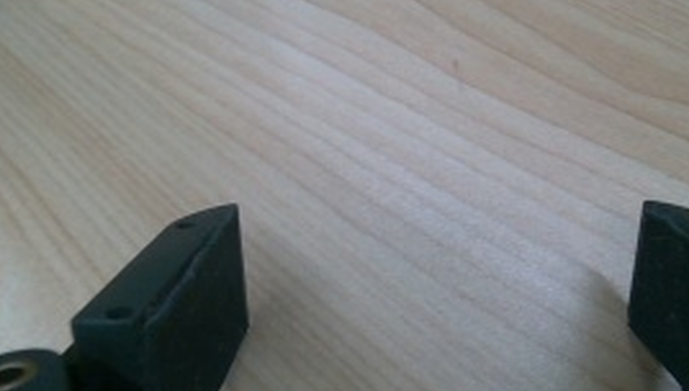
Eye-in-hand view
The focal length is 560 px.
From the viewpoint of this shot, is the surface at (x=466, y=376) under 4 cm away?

no

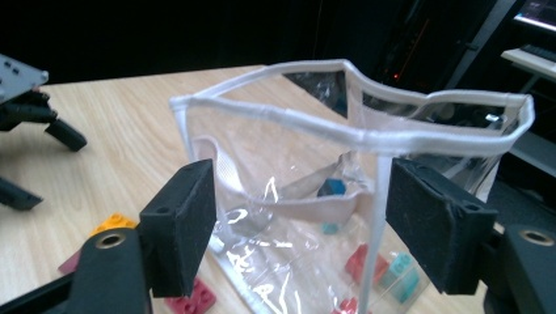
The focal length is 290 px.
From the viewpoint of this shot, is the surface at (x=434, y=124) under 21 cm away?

no

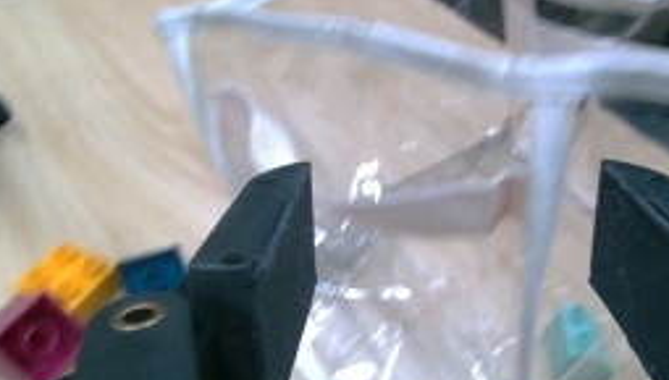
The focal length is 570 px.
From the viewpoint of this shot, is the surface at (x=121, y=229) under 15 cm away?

no

